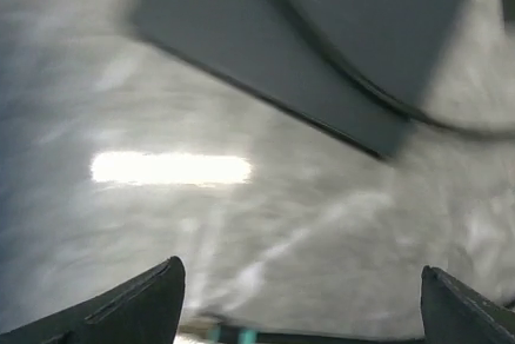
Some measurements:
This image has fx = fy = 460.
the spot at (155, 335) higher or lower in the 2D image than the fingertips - Lower.
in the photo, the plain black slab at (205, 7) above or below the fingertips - Above.
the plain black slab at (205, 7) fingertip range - 6.3 inches.
